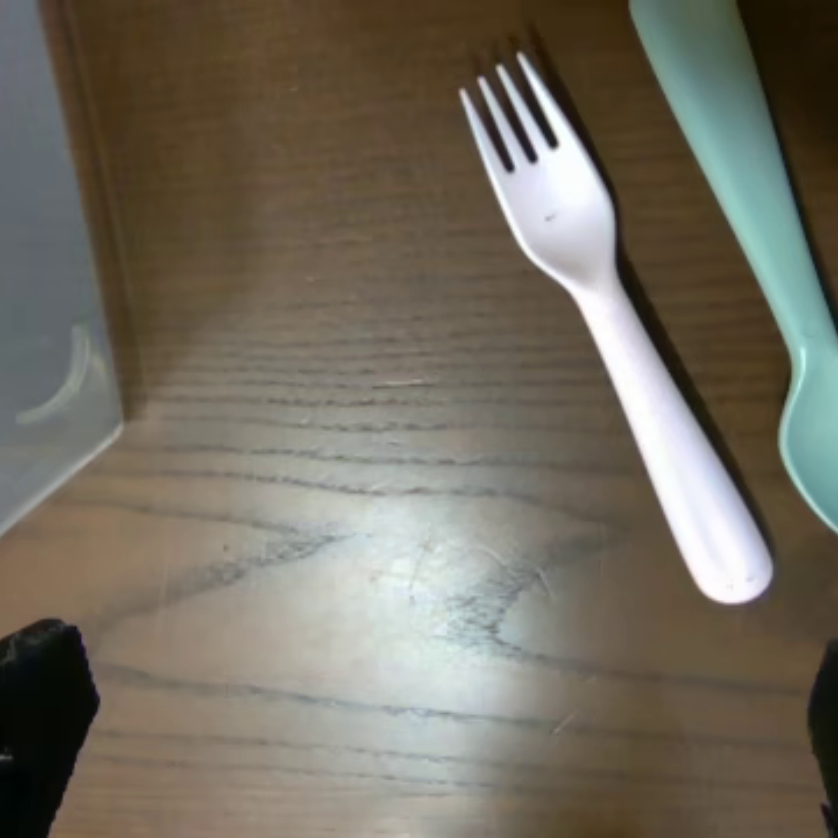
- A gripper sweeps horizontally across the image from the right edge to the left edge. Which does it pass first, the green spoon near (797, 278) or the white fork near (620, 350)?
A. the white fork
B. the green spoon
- B. the green spoon
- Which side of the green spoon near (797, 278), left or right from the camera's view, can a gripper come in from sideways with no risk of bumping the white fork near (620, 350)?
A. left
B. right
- B. right
